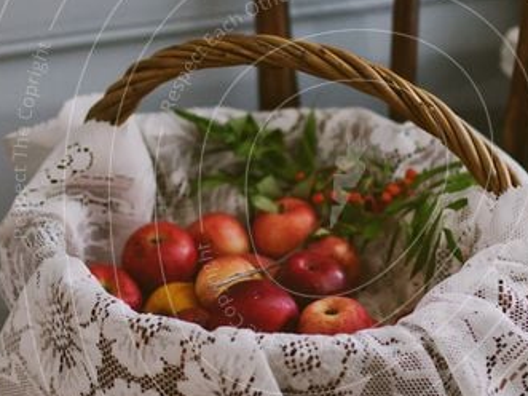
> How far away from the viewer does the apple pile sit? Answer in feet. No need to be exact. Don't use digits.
five feet
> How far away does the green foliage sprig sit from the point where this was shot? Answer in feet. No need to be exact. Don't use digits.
five feet
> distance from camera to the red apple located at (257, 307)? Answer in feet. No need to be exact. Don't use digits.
four feet
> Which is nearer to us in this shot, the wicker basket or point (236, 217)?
the wicker basket
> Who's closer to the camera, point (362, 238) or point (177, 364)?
point (177, 364)
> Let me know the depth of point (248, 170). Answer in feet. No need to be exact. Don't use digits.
five feet
